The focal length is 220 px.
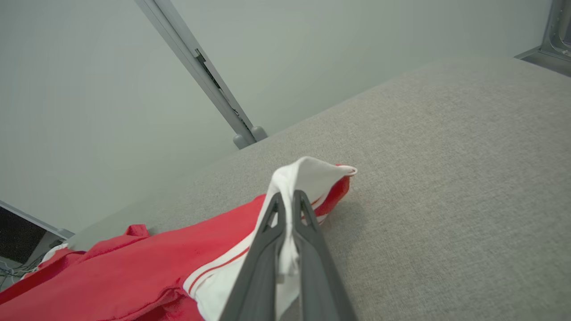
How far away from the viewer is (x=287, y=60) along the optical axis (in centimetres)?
58.8

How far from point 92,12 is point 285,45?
45.6 cm

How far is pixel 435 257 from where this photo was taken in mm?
160

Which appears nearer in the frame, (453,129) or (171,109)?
(453,129)

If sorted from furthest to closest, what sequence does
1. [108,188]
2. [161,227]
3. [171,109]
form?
[108,188] > [171,109] > [161,227]

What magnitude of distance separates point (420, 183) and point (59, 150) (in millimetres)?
1005

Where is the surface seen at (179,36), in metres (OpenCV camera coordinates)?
(-0.262, -0.352, 0.533)

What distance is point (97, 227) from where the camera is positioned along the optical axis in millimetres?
473

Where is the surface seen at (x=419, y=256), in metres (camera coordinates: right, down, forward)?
(0.102, 0.059, 0.165)

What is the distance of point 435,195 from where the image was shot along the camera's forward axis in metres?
0.19

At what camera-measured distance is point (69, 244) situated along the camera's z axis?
1.557 feet

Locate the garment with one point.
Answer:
(308, 178)

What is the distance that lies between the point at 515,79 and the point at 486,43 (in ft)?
1.80

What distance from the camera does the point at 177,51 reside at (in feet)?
1.81

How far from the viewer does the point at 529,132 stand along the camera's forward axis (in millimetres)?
188

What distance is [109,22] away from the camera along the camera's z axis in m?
0.50

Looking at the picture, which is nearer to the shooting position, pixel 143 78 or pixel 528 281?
pixel 528 281

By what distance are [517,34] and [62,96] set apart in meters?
1.30
